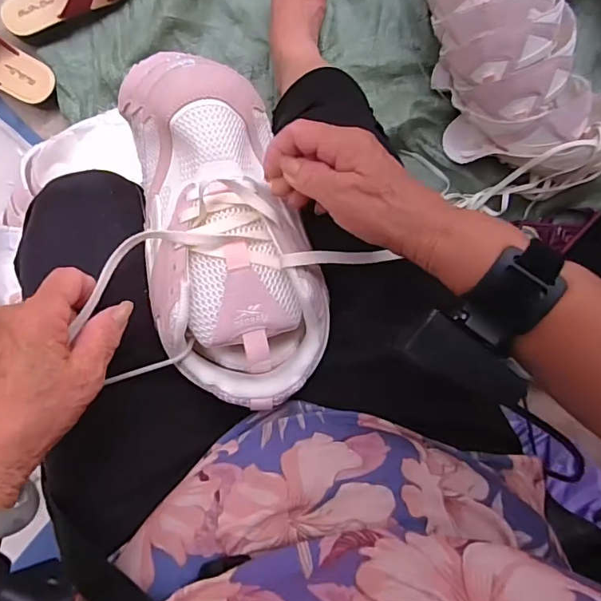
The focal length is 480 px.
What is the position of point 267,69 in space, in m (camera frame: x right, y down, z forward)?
(-0.051, -0.357, 0.702)

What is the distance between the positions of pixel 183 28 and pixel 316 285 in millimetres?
561

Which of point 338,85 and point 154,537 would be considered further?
point 338,85

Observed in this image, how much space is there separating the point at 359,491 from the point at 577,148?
1.882 feet

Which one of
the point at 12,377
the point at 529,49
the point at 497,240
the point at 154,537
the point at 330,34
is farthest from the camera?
the point at 330,34

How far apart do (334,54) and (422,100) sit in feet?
0.50

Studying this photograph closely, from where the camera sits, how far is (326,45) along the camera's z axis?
2.233ft

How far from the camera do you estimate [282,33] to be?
2.090 ft

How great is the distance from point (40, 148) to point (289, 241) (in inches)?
16.51

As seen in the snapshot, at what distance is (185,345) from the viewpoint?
33.1 cm

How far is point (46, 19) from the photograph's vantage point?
25.42 inches

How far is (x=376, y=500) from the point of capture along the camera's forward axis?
0.950 feet

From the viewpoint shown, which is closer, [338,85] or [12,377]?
[12,377]

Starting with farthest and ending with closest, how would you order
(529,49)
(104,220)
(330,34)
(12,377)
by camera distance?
(330,34) > (529,49) > (104,220) > (12,377)

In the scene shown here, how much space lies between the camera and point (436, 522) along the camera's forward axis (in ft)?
0.96

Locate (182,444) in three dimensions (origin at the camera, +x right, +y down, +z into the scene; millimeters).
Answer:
(-88, 104, 359)

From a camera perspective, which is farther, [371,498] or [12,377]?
[371,498]

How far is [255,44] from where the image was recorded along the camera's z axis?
2.278 feet

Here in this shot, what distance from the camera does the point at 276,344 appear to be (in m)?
0.37

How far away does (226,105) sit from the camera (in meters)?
0.32

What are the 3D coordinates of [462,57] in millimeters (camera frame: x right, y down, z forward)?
(220, -333, 632)

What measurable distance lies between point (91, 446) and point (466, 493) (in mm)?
246

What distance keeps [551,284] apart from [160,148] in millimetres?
265
